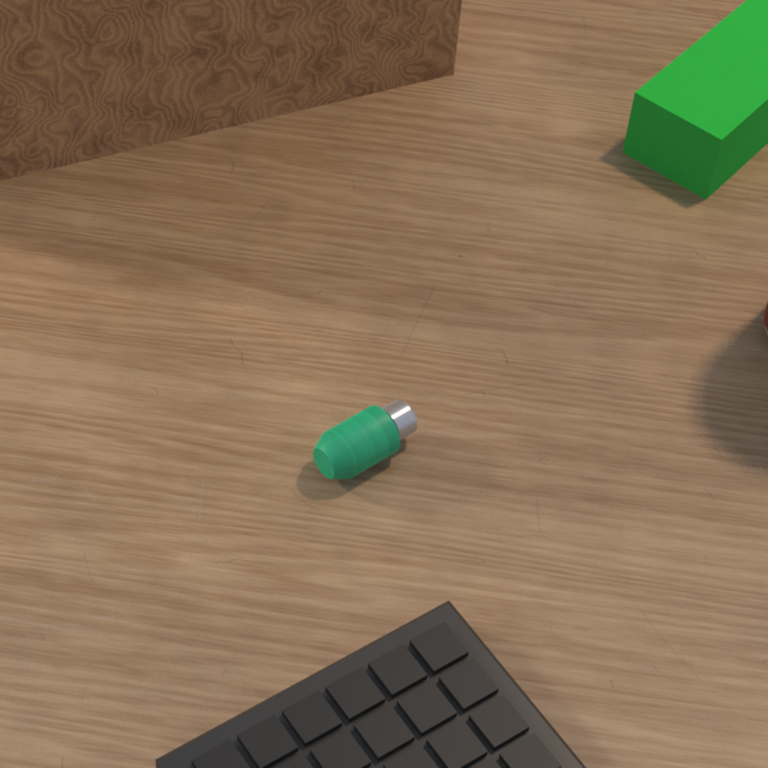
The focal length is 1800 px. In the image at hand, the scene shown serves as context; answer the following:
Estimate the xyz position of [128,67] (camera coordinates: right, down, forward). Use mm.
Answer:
(-119, -148, 838)

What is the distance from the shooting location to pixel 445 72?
0.93m

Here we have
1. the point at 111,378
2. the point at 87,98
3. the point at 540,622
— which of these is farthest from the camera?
the point at 87,98

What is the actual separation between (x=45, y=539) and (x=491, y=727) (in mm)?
197

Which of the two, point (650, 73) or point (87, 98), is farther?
point (650, 73)

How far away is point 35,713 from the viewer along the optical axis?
669 millimetres

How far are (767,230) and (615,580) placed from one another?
22.7 cm

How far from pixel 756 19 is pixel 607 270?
0.17 m

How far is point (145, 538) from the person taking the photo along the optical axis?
72.4 centimetres

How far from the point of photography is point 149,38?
831 mm

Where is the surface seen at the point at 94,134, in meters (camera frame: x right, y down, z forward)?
(-0.138, -0.119, 0.860)

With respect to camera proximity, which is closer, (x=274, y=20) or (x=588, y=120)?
(x=274, y=20)

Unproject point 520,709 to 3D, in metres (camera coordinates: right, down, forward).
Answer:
(0.050, 0.120, 0.666)

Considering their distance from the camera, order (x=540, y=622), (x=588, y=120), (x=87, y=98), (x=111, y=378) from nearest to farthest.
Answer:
(x=540, y=622), (x=111, y=378), (x=87, y=98), (x=588, y=120)

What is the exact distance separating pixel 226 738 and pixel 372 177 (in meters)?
0.32

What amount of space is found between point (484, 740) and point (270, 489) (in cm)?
14.9

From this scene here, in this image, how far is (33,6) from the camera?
2.599 feet

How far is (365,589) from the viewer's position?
714 millimetres

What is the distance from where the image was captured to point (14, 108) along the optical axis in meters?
0.83

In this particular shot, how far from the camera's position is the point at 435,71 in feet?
3.02

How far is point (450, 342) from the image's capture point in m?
0.81

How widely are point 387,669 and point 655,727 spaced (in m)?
0.10

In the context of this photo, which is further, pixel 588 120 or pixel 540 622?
pixel 588 120
